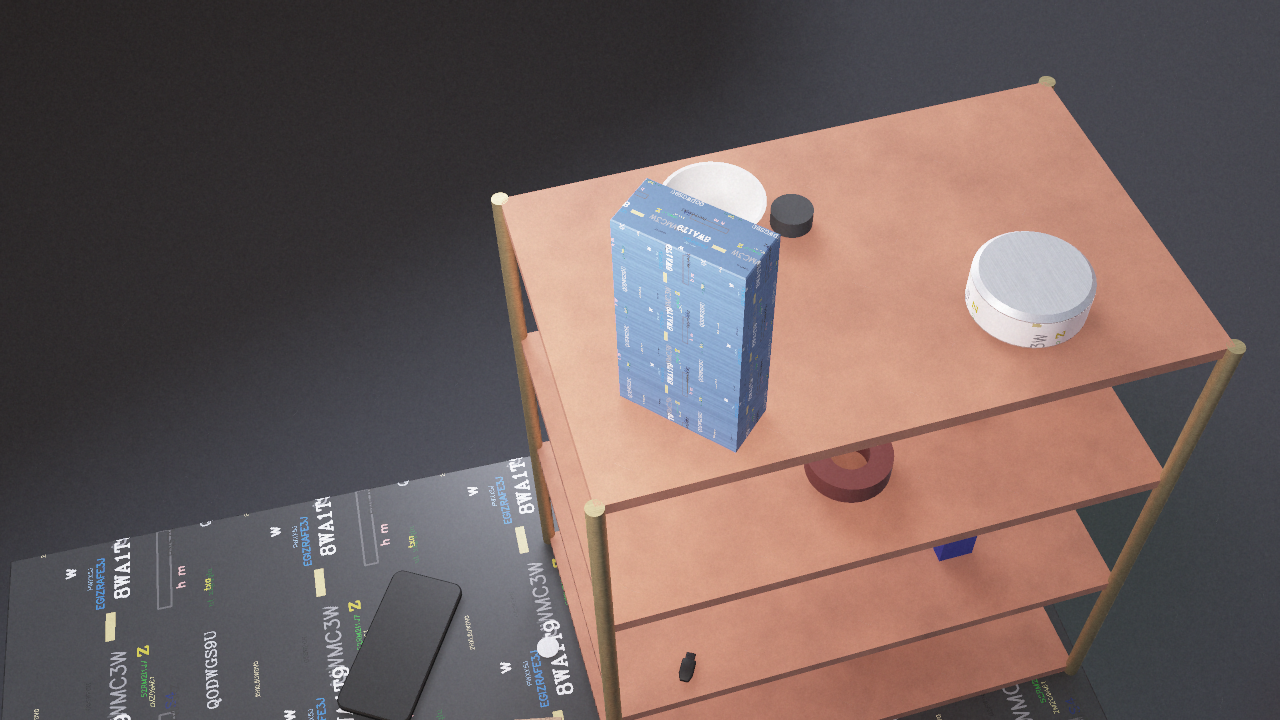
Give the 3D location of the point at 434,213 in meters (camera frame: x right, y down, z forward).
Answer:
(-0.433, -0.309, 2.878)

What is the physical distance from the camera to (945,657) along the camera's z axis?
133.8 centimetres

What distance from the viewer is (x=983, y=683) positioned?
132.0cm

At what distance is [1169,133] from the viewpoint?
2.977 metres

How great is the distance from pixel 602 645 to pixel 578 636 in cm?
35.7

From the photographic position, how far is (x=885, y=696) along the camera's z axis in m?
1.314

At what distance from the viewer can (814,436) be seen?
902 millimetres

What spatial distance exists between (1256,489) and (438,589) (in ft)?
5.394

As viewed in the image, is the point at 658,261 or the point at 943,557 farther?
the point at 943,557

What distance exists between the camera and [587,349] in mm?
952

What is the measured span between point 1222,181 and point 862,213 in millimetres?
2155

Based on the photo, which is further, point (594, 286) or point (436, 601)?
point (436, 601)

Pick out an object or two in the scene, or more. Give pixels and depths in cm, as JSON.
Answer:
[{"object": "coin", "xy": [547, 647], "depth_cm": 136.4}, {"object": "box", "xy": [693, 311], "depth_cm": 80.9}]

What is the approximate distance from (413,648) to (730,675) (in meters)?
0.366

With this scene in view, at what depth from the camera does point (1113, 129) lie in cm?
298.9

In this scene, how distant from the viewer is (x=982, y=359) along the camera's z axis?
93.9 centimetres

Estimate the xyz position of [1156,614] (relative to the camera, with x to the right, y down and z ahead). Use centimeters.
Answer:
(85.7, 42.2, 226.8)

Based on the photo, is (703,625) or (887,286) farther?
(703,625)
